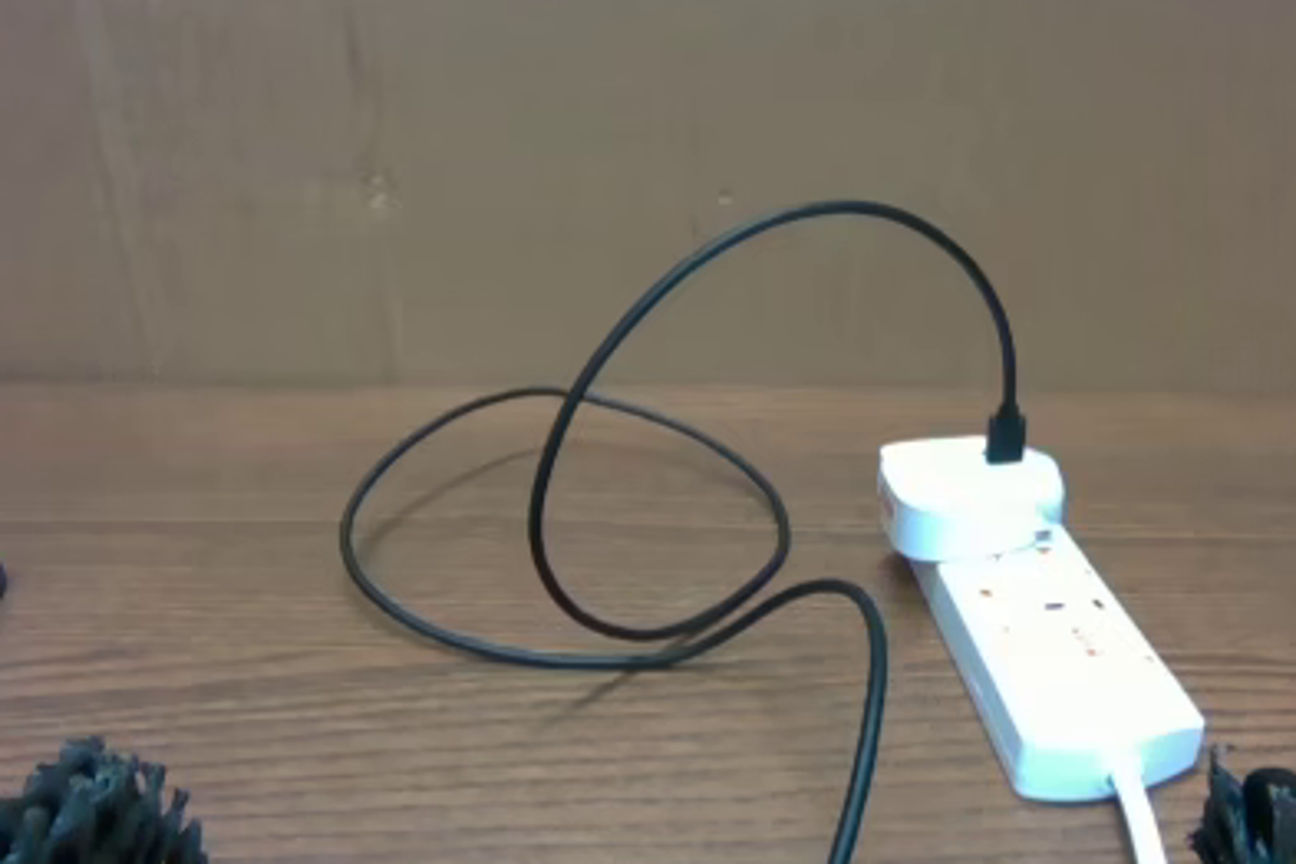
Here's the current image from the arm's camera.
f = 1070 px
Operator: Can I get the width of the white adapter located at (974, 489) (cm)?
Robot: 7.0 centimeters
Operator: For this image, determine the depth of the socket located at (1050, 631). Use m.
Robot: 0.379 meters
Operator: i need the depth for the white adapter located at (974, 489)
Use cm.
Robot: 41.5 centimeters
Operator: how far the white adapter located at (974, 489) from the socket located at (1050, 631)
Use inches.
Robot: 2.5 inches
